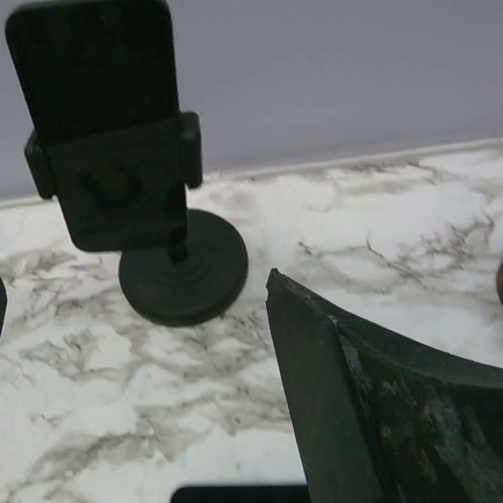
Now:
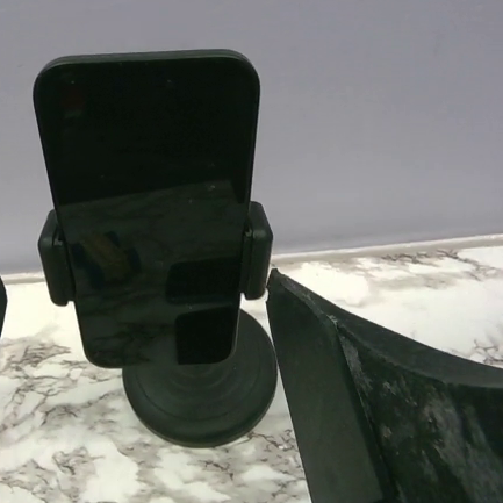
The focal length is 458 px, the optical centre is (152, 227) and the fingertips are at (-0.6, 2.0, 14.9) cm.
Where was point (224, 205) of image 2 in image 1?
[158, 115]
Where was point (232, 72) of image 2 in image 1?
[149, 9]
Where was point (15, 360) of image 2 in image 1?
[31, 267]
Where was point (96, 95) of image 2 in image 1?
[51, 35]
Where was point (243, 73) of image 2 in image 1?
[157, 10]
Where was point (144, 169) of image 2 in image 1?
[94, 91]
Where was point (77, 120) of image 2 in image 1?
[40, 54]
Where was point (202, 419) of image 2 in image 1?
[182, 304]
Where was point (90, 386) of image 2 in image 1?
[92, 284]
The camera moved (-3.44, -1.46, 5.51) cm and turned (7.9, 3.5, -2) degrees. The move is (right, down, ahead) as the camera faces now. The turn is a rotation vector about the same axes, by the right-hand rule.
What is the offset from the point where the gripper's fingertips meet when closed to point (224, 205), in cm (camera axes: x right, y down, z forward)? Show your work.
Match in image 1: (158, 115)
Lens distortion: small
Without the rotation = (158, 115) rotated by (-7.9, -3.5, 2) degrees = (133, 180)
Parallax in x = 133 - 224 = -91 px
Pixels from centre = 133 - 152 = -19 px
Depth = (focal length * move right - pixels from centre * move ahead) / parallax = (458 * (-3.44) - (-19) * 5.51) / (-91) = (-1575.52 - (-104.69)) / (-91) = -1470.83 / (-91) = 16.2 cm
Right of the camera = (x - centre x) * depth / focal length = (224 - 152) * 16.2 / 458 = 2.5 cm
Down from the camera = (y - centre y) * depth / focal length = (205 - 227) * 16.2 / 458 = -0.8 cm
From the fingertips = (right, down, depth) - fingertips = (2.5, -0.8, 16.2) - (-0.6, 2.0, 14.9) = (3.1, -2.8, 1.3) cm
Would closing now pinch that exact spot? no
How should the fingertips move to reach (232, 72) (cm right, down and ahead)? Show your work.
Match in image 1: (149, 9)
Lens distortion: small
Without the rotation = (149, 9) rotated by (-7.9, -3.5, 2) degrees = (128, 81)
Parallax in x = 128 - 232 = -104 px
Pixels from centre = 128 - 152 = -24 px
Depth = (focal length * move right - pixels from centre * move ahead) / parallax = (458 * (-3.44) - (-24) * 5.51) / (-104) = (-1575.52 - (-132.24)) / (-104) = -1443.28 / (-104) = 13.9 cm
Right of the camera = (x - centre x) * depth / focal length = (232 - 152) * 13.9 / 458 = 2.4 cm
Down from the camera = (y - centre y) * depth / focal length = (72 - 227) * 13.9 / 458 = -4.7 cm
From the fingertips = (right, down, depth) - fingertips = (2.4, -4.7, 13.9) - (-0.6, 2.0, 14.9) = (3.0, -6.7, -1.0) cm
Would closing now pinch that exact spot? no
